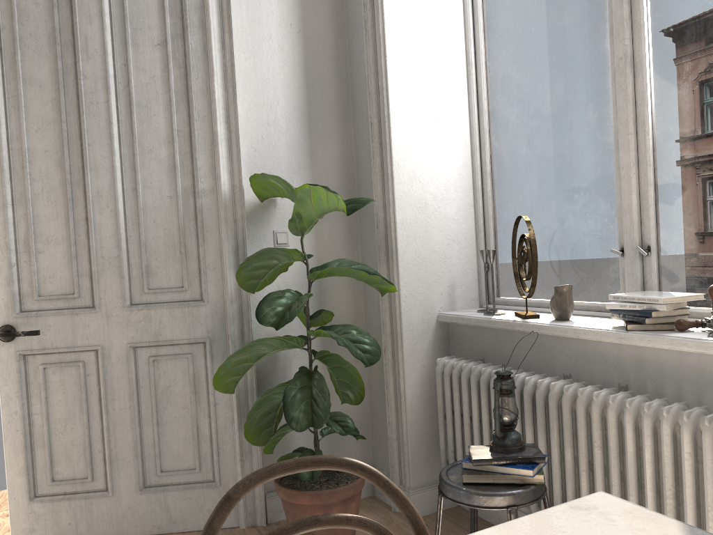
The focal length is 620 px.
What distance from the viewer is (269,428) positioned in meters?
2.79

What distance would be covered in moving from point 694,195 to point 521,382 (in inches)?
35.1

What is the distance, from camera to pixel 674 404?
5.94 ft

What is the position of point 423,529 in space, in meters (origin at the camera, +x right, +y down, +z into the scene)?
(0.11, 0.42, 1.02)

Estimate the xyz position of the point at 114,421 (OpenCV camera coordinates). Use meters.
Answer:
(-1.11, 0.68, 2.84)

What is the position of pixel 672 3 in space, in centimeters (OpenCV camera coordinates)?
(109, -92, 212)

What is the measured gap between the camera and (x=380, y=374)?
3083 mm

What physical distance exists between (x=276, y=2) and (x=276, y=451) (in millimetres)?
2159

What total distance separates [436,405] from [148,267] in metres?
1.50

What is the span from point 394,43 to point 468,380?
5.13 ft

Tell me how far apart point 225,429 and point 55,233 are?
119 centimetres

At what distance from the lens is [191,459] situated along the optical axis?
2897mm

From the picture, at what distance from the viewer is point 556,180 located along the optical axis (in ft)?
8.67

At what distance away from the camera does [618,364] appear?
2.14 metres

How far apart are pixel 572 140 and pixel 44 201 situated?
2.34m

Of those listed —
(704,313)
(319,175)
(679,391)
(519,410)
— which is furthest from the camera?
(319,175)

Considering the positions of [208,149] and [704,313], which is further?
[208,149]

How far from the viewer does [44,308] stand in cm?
282

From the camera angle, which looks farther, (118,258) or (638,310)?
(118,258)

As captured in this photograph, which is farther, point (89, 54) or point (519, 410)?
point (89, 54)

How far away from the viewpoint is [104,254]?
2821mm

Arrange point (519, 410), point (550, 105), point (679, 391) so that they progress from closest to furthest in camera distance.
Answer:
point (679, 391)
point (519, 410)
point (550, 105)

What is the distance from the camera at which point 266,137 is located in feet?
9.68
